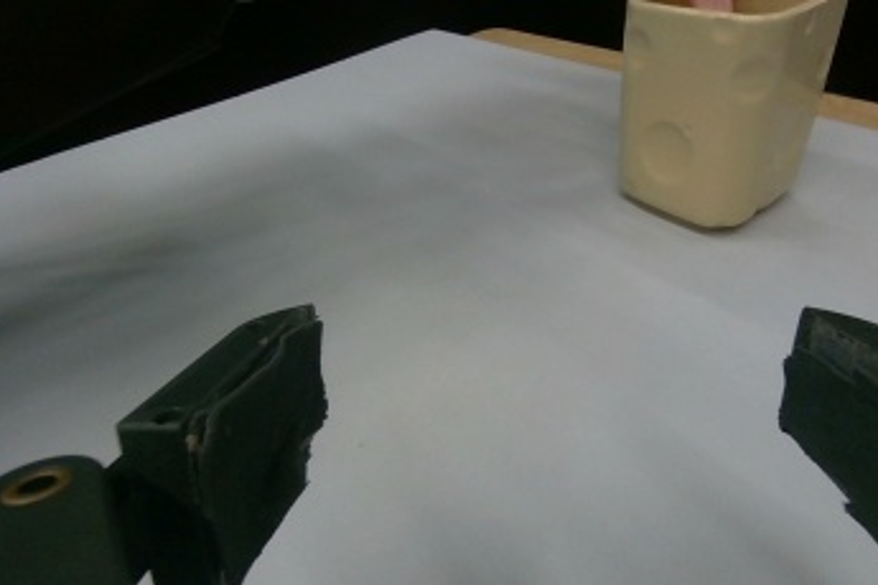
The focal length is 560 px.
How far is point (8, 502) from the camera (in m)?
0.056
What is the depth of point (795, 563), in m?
0.167
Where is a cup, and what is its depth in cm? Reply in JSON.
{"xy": [726, 69], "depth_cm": 24.0}
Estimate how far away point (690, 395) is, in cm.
21.9
